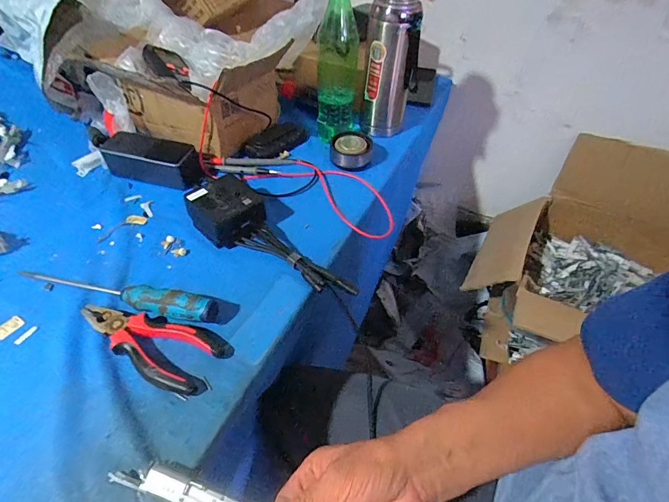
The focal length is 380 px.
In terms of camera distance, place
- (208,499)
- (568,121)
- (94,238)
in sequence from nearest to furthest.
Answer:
(208,499), (94,238), (568,121)

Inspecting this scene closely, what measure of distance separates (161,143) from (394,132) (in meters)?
0.38

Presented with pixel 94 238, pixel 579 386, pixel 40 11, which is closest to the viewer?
pixel 579 386

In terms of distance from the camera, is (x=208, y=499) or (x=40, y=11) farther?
(x=40, y=11)

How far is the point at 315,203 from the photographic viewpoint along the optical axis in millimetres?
548

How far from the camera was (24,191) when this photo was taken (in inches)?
21.59

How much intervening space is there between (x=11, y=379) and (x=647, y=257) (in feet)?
3.66

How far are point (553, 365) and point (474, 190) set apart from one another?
2.389 feet

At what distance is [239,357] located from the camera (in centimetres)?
39.3

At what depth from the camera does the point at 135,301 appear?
0.41m

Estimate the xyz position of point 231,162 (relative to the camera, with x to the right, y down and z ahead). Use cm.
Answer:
(-15.8, -13.6, 59.1)

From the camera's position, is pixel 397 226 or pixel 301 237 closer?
pixel 301 237

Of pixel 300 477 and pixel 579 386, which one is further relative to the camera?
pixel 579 386

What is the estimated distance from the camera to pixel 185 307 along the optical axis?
397mm

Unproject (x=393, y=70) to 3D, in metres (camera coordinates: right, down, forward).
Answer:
(0.093, -0.282, 0.599)

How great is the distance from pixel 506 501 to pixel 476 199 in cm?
80.3

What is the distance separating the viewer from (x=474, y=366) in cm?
100.5

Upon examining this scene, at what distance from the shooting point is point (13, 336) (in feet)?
1.31

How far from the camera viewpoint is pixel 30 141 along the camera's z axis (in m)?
0.64

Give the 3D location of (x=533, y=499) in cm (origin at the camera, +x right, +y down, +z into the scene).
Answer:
(17.5, 21.9, 33.8)

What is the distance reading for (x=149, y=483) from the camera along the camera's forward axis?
0.30m

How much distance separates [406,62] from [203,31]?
365mm

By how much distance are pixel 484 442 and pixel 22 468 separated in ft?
1.28
